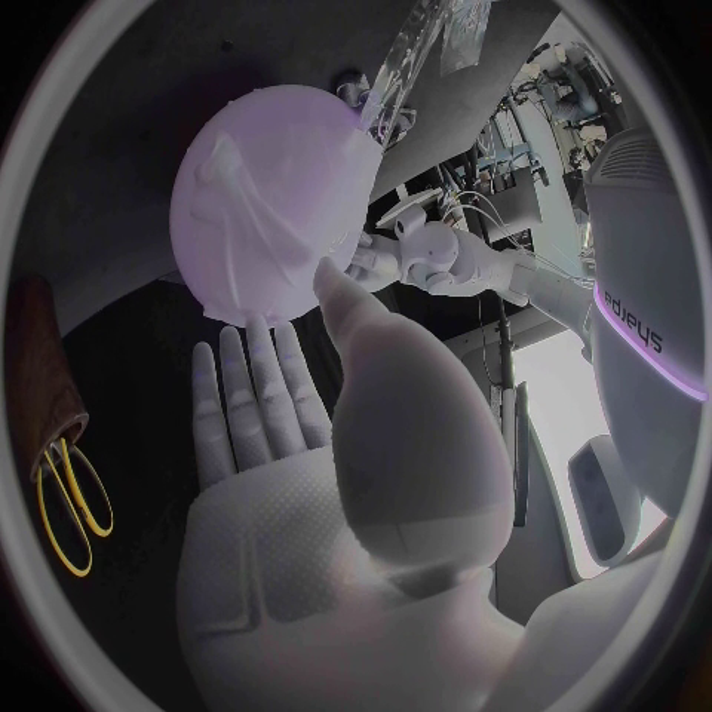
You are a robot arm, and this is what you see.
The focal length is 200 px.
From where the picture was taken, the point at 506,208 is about 73.1 centimeters away.
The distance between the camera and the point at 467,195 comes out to 52.4 centimeters.
